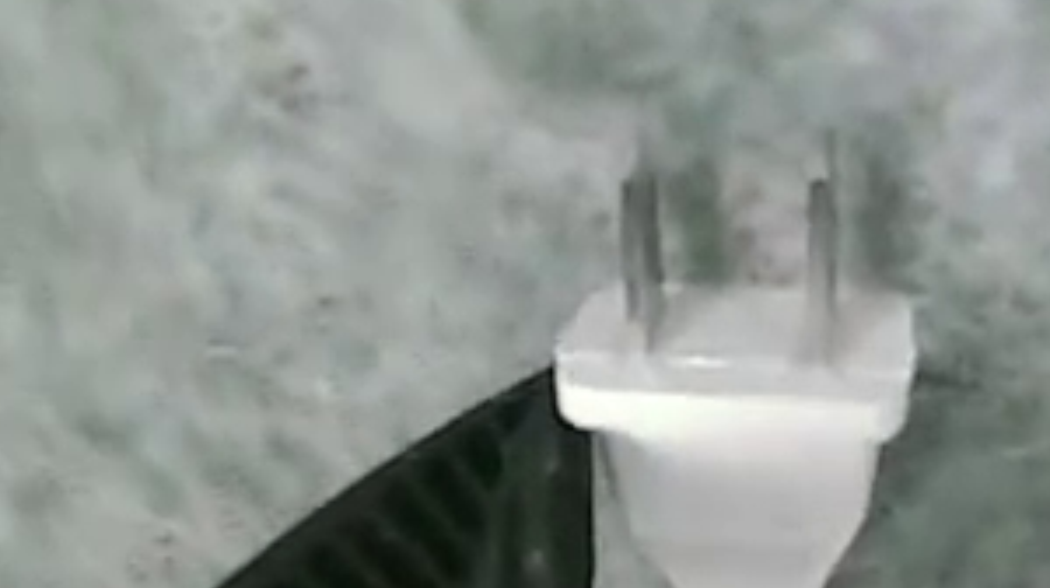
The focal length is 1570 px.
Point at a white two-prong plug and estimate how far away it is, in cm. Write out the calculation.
Pixel: (743, 407)
Opposite edges: (560, 405), (871, 488)
Size in pixels = sqrt((871 - 560)^2 + (488 - 405)^2) = 322 px
True size: about 2.1 cm
Depth = focal length * true size / size in pixels = 1570 * 2.1 / 322 = 10.2 cm
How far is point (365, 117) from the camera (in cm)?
11.3
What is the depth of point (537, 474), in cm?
10.9
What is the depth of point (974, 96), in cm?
10.3
